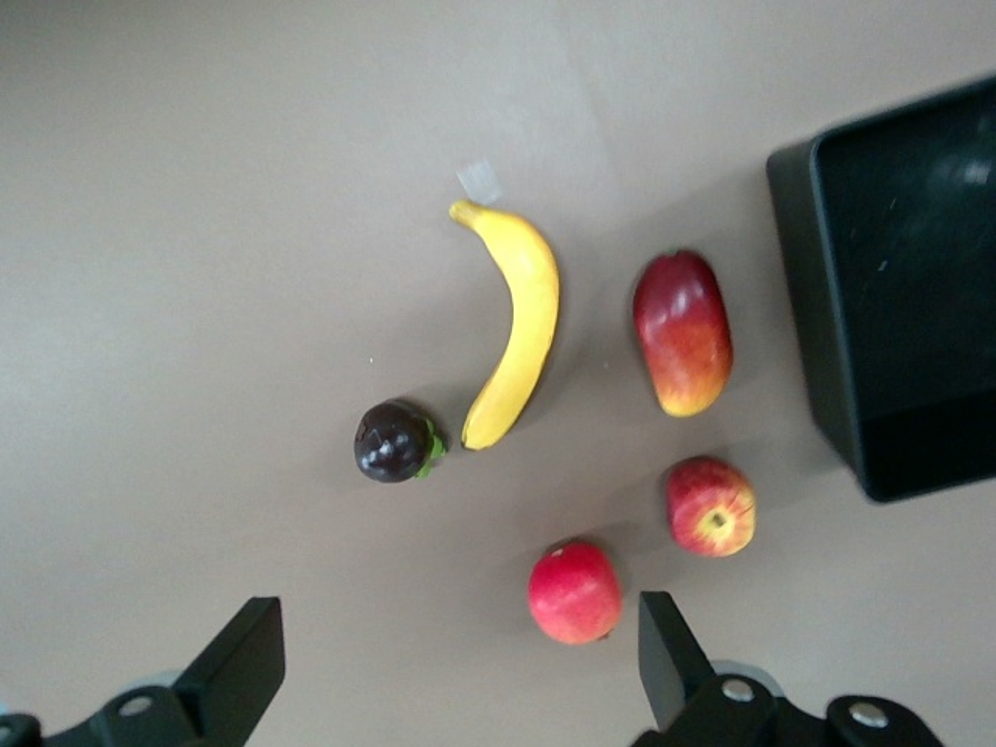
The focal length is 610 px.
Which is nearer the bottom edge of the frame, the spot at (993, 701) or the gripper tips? The spot at (993, 701).
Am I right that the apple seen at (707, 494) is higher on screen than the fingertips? Yes.
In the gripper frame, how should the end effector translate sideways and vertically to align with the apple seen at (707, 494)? 0.160 metres to the right, then 0.046 metres down.
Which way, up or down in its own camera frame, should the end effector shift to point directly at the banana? Up.
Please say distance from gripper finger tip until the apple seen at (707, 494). 0.322 metres.
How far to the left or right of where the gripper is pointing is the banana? 0.022 metres to the right.
